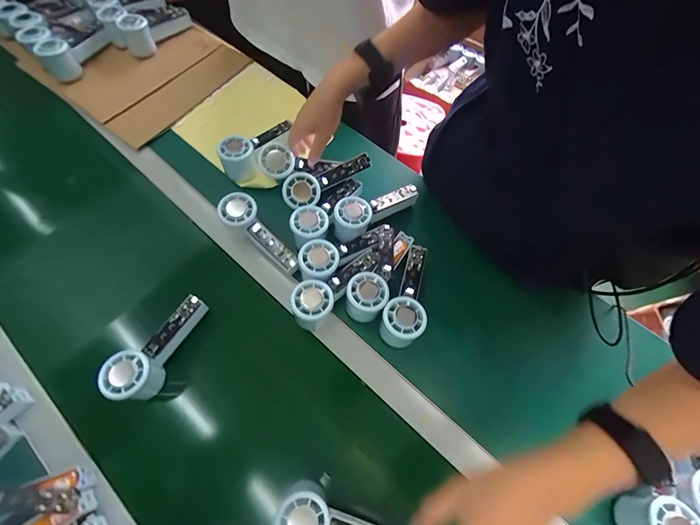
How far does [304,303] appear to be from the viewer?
431 millimetres

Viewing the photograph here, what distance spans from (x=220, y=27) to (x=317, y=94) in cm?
64.7

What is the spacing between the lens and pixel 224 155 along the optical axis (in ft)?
1.739

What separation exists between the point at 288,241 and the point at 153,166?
0.322 m

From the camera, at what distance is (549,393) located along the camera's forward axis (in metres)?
0.458

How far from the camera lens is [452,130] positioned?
47.4 cm

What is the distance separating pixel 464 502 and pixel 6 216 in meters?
1.007

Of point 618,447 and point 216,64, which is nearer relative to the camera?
point 618,447

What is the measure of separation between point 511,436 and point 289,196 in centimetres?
47.8

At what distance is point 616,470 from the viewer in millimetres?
250

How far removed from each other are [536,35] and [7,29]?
976mm

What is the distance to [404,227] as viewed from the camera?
0.564 metres

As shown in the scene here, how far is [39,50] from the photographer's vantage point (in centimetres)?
62.3

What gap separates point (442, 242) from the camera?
53.5 centimetres

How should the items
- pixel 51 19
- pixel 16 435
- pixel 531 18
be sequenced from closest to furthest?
pixel 531 18
pixel 16 435
pixel 51 19

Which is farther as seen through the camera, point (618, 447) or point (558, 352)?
point (558, 352)

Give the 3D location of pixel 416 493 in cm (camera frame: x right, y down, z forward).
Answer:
(9.4, 32.5, 45.5)

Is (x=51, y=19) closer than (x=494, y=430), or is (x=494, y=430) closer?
(x=494, y=430)

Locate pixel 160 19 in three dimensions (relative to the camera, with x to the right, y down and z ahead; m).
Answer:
(-0.430, -0.551, 0.730)

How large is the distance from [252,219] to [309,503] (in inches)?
14.63

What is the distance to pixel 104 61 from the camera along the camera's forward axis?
688 mm

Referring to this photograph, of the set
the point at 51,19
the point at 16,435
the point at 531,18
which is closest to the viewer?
the point at 531,18

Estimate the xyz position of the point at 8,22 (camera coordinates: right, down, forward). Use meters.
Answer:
(-0.686, -0.483, 0.646)
